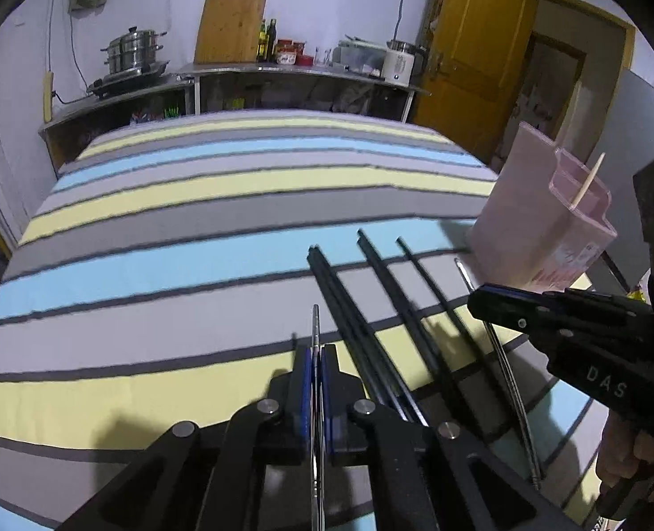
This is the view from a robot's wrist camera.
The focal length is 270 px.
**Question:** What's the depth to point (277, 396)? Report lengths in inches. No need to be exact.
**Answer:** Looks like 3 inches.

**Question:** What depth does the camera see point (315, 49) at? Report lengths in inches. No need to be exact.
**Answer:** Its depth is about 46 inches.

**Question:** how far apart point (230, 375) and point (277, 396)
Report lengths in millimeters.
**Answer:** Close to 62 millimeters.

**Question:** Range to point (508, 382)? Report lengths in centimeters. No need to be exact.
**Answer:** Around 15 centimeters.

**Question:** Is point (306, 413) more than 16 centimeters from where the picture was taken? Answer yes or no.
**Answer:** No

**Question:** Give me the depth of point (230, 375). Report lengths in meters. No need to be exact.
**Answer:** About 0.14 meters.

